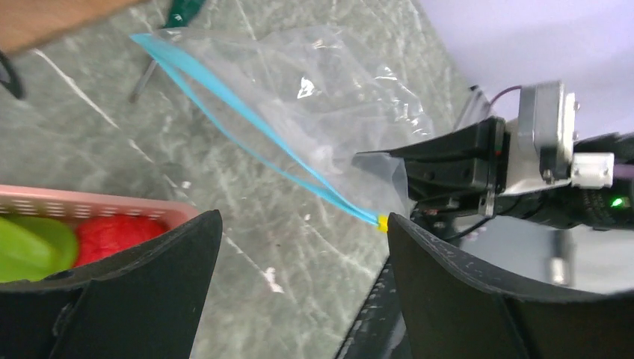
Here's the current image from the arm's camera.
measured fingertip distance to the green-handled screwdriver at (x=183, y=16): 28 centimetres
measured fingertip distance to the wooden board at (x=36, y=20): 28 centimetres
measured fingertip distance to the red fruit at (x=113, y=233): 15 centimetres
